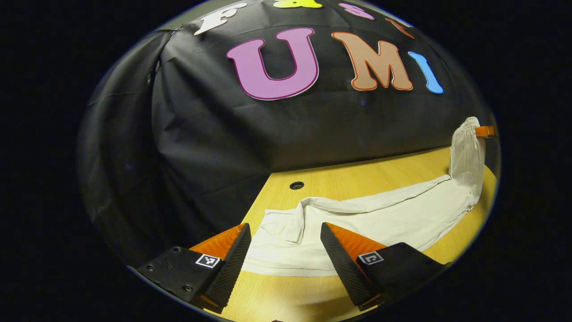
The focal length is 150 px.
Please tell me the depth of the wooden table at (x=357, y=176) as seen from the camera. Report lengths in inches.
17.9

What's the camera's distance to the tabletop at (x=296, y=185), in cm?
50.0

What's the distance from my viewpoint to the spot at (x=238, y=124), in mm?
472

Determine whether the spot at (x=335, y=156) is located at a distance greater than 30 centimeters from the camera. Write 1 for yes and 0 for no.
1

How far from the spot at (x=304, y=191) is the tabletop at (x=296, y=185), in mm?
52

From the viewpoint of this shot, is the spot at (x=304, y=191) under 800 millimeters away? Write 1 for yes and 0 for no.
1

